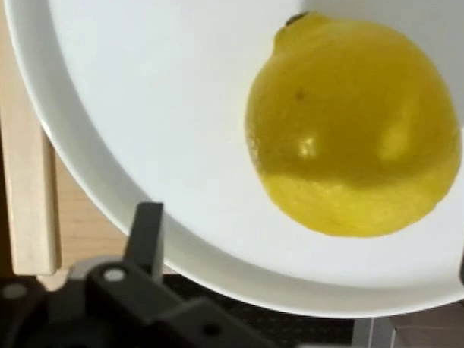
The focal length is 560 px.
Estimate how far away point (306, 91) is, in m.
0.158
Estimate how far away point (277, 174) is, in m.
0.169
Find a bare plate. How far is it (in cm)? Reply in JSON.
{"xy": [159, 39], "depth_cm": 20.0}
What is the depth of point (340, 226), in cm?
17.0
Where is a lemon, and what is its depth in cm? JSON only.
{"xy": [353, 131], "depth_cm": 15.4}
